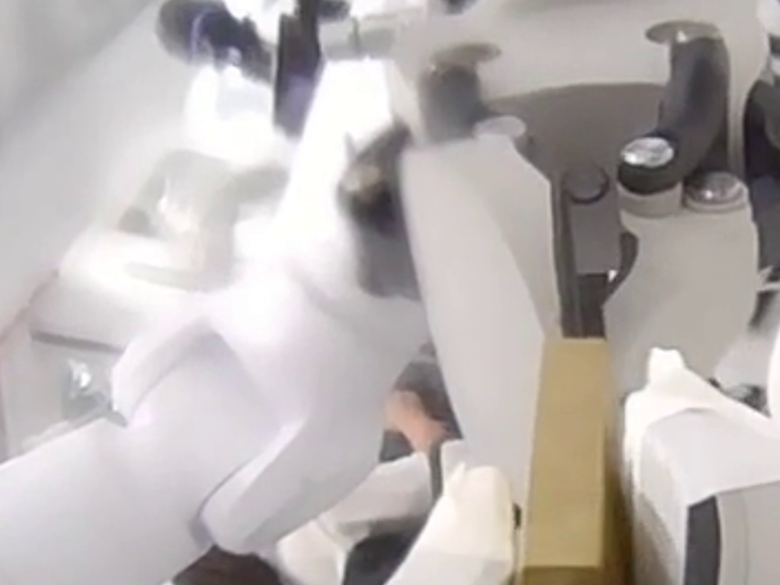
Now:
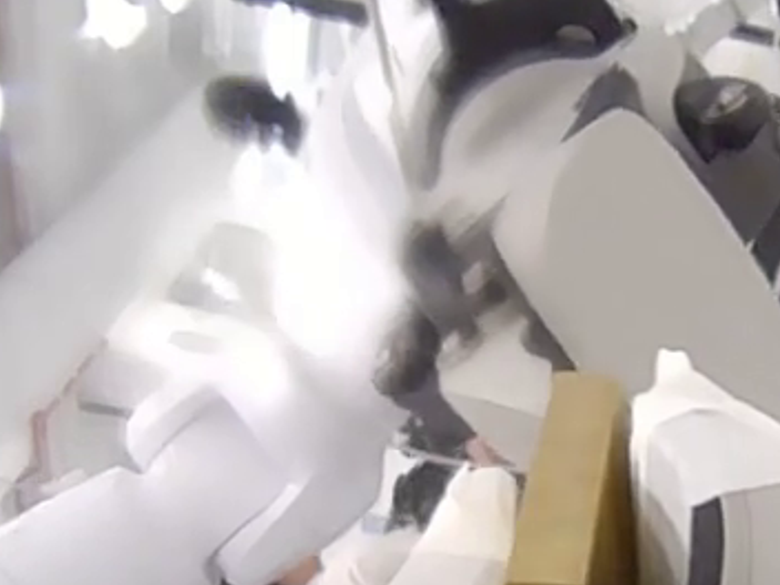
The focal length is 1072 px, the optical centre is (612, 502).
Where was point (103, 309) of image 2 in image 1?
[54, 236]
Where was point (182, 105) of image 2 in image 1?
[134, 24]
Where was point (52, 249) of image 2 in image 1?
out of view
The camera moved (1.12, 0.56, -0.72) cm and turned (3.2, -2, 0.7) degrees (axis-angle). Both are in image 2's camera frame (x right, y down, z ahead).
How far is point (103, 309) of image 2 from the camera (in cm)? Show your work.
In image 1: (54, 236)
Lens distortion: too large to triangulate
Depth ≈ 496.9 cm
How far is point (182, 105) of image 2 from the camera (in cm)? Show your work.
In image 1: (134, 24)
Lens distortion: too large to triangulate
Depth ≈ 566.2 cm
